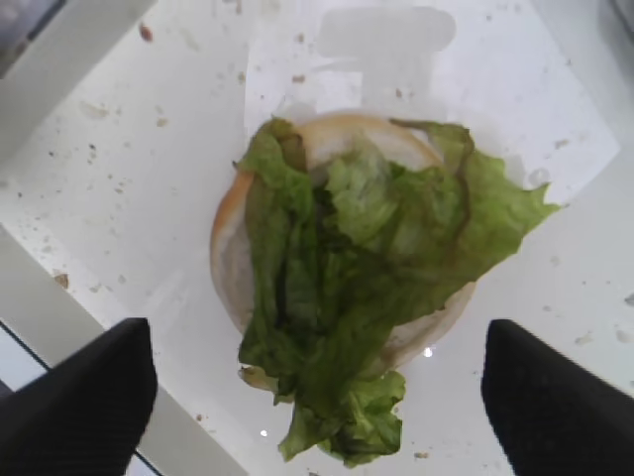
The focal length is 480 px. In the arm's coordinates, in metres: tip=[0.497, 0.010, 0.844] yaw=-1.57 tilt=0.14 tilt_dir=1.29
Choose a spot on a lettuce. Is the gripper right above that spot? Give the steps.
Lettuce: pixel (366, 288)
Where the gripper would land: (330, 307)
Gap right in the image ≈ 0.010 m
Gap up in the image ≈ 0.006 m
Image right, in the arm's axes = (cos(yaw), sin(yaw)) = (cos(-1.57), sin(-1.57)) = (0.001, -1.000)
Image up, in the arm's axes = (-sin(yaw), cos(yaw)) = (1.000, 0.001)
Move = gap right × image right + gap up × image up = 0.010 × (0.001, -1.000) + 0.006 × (1.000, 0.001) = (0.006, -0.010) m
New position = tip + move = (0.497, 0.010) + (0.006, -0.010) = (0.503, 0.000) m
Length of the move = √(0.006² + (-0.010)²) = 0.012 m
Lined up (within 0.02 m)? 0.012 < 0.02, so yes
